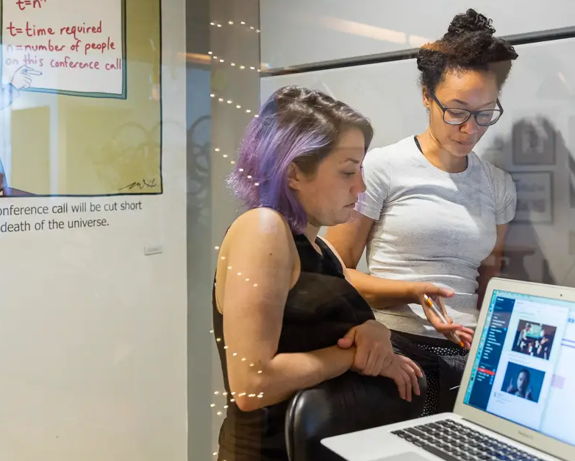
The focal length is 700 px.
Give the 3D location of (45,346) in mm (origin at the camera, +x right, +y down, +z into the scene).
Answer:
(-710, 339, 2089)

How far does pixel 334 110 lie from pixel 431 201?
370 millimetres

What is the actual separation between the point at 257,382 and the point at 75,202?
812 millimetres

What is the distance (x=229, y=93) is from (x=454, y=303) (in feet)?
3.21

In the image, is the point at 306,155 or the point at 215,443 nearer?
the point at 306,155

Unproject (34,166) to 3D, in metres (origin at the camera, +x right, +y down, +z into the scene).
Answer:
(-0.73, -0.18, 2.03)

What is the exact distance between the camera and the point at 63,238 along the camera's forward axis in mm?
2115

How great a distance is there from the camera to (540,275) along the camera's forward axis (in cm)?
163

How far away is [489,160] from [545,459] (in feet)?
2.34

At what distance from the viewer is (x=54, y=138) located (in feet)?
6.78

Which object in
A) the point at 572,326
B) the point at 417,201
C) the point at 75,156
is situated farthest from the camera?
the point at 75,156

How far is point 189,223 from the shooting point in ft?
7.66

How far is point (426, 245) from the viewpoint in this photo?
67.9 inches

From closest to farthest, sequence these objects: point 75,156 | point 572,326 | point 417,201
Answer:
point 572,326, point 417,201, point 75,156

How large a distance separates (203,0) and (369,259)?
42.1 inches

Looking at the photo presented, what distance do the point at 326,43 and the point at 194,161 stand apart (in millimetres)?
629

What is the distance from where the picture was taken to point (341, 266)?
1.80 m

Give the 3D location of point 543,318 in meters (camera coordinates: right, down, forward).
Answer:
(0.51, 0.17, 1.39)

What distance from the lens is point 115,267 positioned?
2236mm

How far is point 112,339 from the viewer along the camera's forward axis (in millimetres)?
2235

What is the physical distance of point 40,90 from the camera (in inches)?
79.7

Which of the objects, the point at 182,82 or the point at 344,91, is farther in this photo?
the point at 182,82

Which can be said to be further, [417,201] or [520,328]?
[417,201]
